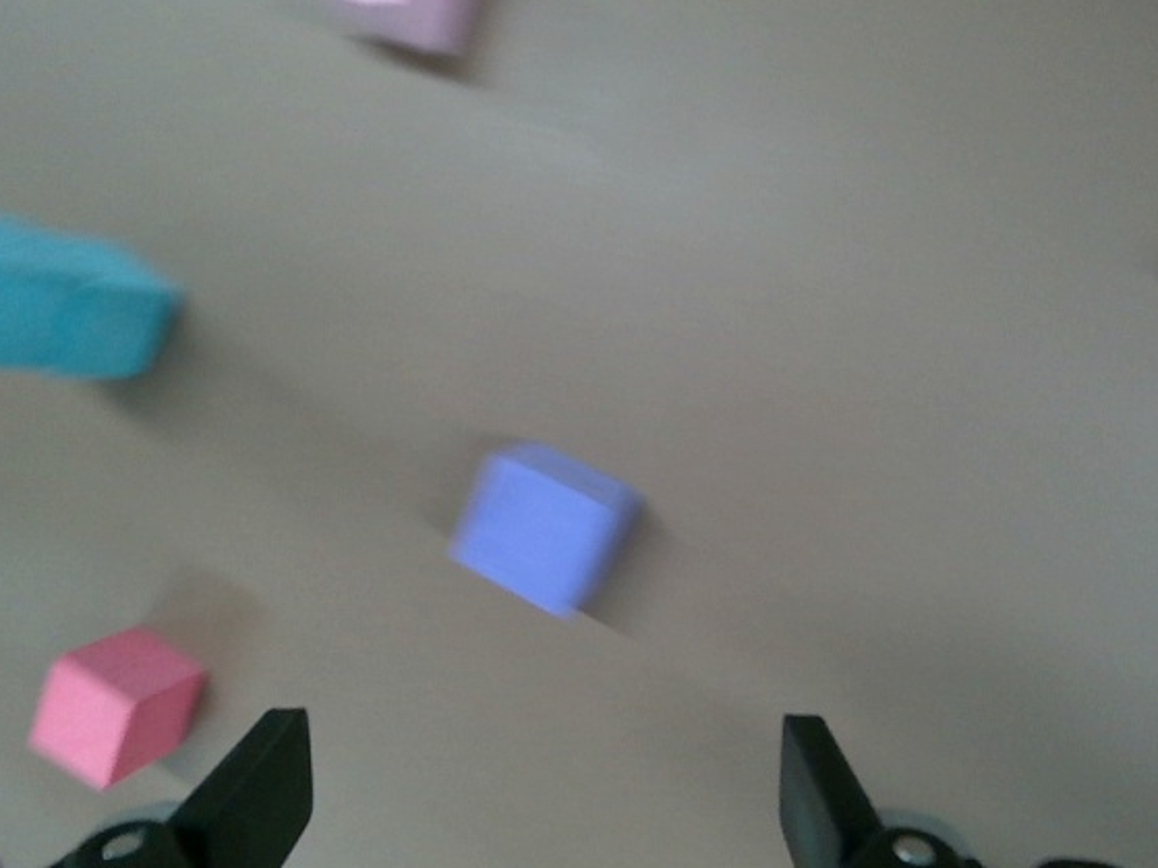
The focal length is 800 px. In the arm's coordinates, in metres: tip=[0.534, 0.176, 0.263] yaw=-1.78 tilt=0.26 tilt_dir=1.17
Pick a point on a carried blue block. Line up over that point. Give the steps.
Carried blue block: at (32, 297)
Spot straight below the gripper: (711, 517)
Offset right in the image ~ -0.352 m
Offset up in the image ~ 0.123 m
Image right, in the arm's axes = (cos(yaw), sin(yaw)) = (cos(-1.78), sin(-1.78)) = (-0.208, -0.978)
Image up, in the arm's axes = (-sin(yaw), cos(yaw)) = (0.978, -0.208)
Move = offset right * image right + offset up * image up = -0.352 * (-0.208, -0.978) + 0.123 * (0.978, -0.208) = (0.194, 0.319) m
Target = tip + move = (0.534, 0.176) + (0.194, 0.319) = (0.728, 0.495) m
Length of the move = sqrt(0.194**2 + 0.319**2) = 0.373 m
Lined up before moving (within 0.02 m)? 0.373 >= 0.02, so no
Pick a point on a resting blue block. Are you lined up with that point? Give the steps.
Resting blue block: at (547, 518)
Spot straight below the gripper: (711, 517)
Offset right in the image ~ -0.072 m
Offset up in the image ~ 0.007 m
Image right, in the arm's axes = (cos(yaw), sin(yaw)) = (cos(-1.78), sin(-1.78)) = (-0.208, -0.978)
Image up, in the arm's axes = (-sin(yaw), cos(yaw)) = (0.978, -0.208)
Move = offset right * image right + offset up * image up = -0.072 * (-0.208, -0.978) + 0.007 * (0.978, -0.208) = (0.022, 0.069) m
Target = tip + move = (0.534, 0.176) + (0.022, 0.069) = (0.556, 0.245) m
Length of the move = sqrt(0.022**2 + 0.069**2) = 0.072 m
Lined up (within 0.02 m)? 0.072 >= 0.02, so no
